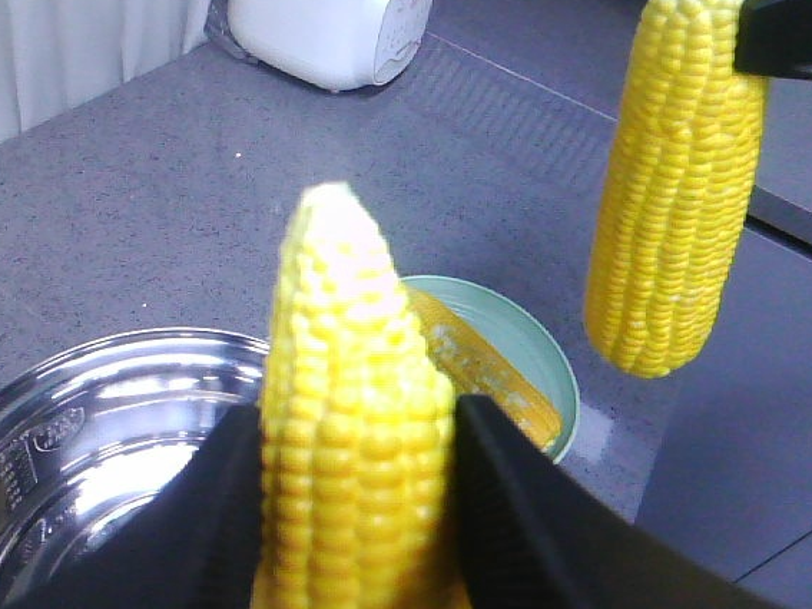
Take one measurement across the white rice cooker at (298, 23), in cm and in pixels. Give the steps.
True size: about 24.0 cm
Edges: (228, 23), (426, 23)
Apparent size = 426 - 228 = 198 px
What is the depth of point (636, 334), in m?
0.248
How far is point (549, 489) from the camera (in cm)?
8.5
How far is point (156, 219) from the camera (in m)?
0.613
